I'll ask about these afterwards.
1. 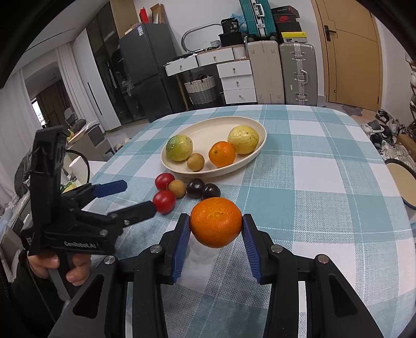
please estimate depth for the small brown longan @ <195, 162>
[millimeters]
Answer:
~242 millimetres
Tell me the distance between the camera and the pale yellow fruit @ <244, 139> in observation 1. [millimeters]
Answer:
~225 millimetres
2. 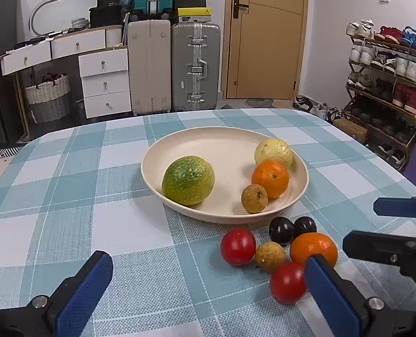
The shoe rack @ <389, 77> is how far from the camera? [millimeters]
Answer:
~1254 millimetres
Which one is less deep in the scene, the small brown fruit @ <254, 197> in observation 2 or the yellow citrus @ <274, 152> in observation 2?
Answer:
the small brown fruit
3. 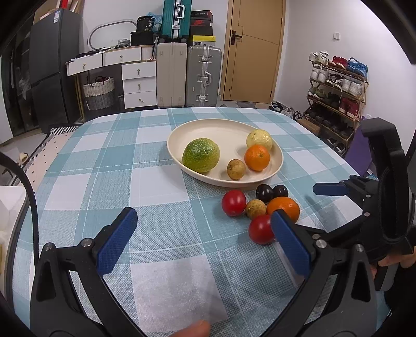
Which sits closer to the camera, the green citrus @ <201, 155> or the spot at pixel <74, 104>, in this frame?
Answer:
the green citrus @ <201, 155>
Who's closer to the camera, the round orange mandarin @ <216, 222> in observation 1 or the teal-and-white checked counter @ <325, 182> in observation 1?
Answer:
the round orange mandarin
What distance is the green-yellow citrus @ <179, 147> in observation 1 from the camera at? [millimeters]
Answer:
~262 millimetres
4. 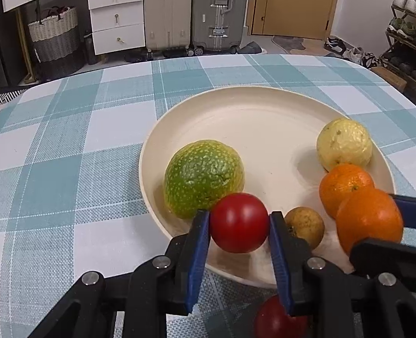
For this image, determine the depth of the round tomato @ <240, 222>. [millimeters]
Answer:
~108 millimetres
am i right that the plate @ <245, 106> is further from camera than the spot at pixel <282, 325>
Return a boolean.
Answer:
true
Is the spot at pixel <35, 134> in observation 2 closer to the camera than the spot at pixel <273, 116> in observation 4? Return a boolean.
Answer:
false
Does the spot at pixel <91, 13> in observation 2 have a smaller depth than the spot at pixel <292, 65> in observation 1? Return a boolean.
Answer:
false
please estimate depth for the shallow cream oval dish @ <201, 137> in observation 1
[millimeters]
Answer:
~335 millimetres
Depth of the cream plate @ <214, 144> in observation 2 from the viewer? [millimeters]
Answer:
~365 millimetres
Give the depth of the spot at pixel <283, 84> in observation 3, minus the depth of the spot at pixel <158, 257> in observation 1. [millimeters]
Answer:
2031 millimetres
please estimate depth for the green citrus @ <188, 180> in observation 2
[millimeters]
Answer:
~219 millimetres
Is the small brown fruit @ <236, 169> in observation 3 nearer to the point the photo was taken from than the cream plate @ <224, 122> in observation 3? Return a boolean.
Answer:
true
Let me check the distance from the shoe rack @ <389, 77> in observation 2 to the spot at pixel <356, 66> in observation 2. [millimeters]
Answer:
~362 millimetres
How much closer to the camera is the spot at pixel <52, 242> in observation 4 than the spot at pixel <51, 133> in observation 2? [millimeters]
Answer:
288 millimetres
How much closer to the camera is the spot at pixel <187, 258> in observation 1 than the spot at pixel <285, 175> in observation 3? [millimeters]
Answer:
109 millimetres
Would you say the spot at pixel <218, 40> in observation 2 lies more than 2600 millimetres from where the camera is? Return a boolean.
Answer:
false
